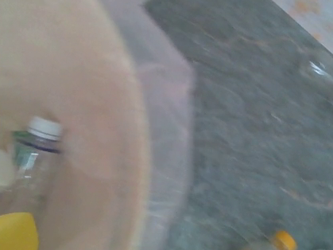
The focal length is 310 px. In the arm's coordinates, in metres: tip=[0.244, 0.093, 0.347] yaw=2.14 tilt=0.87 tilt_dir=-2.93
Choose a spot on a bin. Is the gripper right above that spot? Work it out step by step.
Bin: pixel (52, 32)
Going straight down, the gripper lands at: (150, 220)
Error right in the image ≈ -0.051 m
Error up in the image ≈ 0.104 m
Image right, in the arm's axes = (cos(yaw), sin(yaw)) = (cos(2.14), sin(2.14)) = (-0.539, 0.842)
Image up, in the arm's axes = (-sin(yaw), cos(yaw)) = (-0.842, -0.539)
Move = error right × image right + error up × image up = -0.051 × (-0.539, 0.842) + 0.104 × (-0.842, -0.539) = (-0.060, -0.099) m
Target = tip + move = (0.244, 0.093) + (-0.060, -0.099) = (0.184, -0.006) m
Distance to move = √((-0.060)² + (-0.099)²) = 0.116 m
Lined up (within 0.02 m)? 0.116 ≥ 0.02, so no
